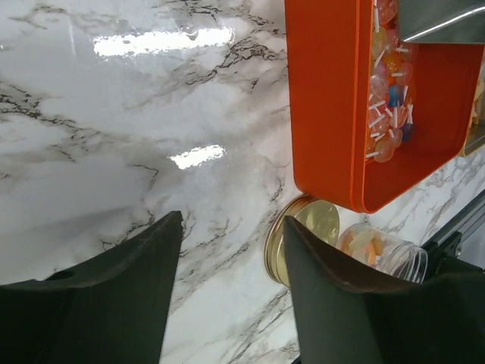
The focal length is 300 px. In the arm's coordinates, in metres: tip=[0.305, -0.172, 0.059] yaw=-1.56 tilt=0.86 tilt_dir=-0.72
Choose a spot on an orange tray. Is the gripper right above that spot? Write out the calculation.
Orange tray: pixel (329, 32)
Going straight down, the gripper lands at: (189, 200)
Gap right in the image: about 0.077 m
Gap up in the image: about 0.097 m
Image right, in the arm's axes = (cos(yaw), sin(yaw)) = (cos(-1.56), sin(-1.56)) = (0.011, -1.000)
Image up, in the arm's axes = (-sin(yaw), cos(yaw)) = (1.000, 0.011)
Move = gap right * image right + gap up * image up = 0.077 * (0.011, -1.000) + 0.097 * (1.000, 0.011) = (0.098, -0.076) m
Goal = tip + move = (0.305, -0.172) + (0.098, -0.076) = (0.403, -0.248) m
Distance to move = sqrt(0.098^2 + (-0.076)^2) = 0.124 m
Lined up (within 0.02 m)? 0.124 >= 0.02, so no
